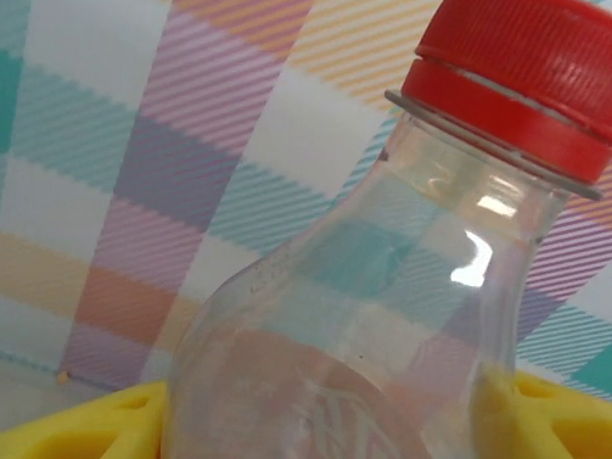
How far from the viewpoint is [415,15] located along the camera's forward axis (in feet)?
1.064

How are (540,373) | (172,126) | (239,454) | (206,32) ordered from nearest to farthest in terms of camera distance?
(239,454)
(206,32)
(172,126)
(540,373)

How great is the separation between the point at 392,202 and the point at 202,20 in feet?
1.022

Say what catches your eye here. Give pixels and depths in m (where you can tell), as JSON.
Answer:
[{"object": "red cap", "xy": [528, 54], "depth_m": 0.056}, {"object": "clear bottle", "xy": [327, 388]}]

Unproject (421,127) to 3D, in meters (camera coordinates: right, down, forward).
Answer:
(0.017, -0.015, 0.067)

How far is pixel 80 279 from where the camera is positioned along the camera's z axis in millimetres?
480

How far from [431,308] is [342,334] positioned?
0.49 inches

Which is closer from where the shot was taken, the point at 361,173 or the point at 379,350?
the point at 379,350

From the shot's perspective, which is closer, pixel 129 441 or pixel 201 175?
pixel 129 441

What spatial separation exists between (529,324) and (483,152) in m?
0.492

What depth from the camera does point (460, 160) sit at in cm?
6.4

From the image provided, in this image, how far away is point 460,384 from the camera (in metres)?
0.063

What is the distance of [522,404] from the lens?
0.074 metres

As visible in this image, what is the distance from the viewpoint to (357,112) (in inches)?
14.47

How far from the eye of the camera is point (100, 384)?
1.861 feet

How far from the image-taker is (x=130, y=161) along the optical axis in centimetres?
40.1

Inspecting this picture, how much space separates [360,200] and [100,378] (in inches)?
22.71

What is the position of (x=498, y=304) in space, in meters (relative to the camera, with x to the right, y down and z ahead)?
(0.027, 0.011, 0.067)
